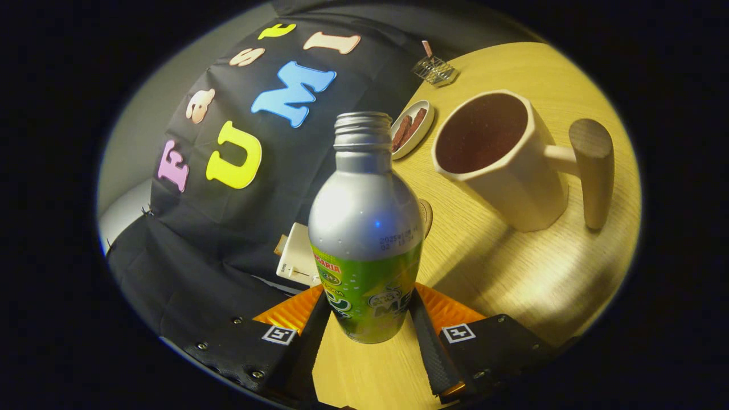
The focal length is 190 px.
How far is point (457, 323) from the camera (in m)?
0.081
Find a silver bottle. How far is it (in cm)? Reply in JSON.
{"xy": [364, 228], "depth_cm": 8.0}
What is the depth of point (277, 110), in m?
0.613
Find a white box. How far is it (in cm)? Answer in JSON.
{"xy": [297, 257], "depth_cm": 46.1}
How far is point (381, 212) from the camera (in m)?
0.081
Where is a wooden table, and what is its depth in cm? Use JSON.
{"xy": [512, 273], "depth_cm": 13.8}
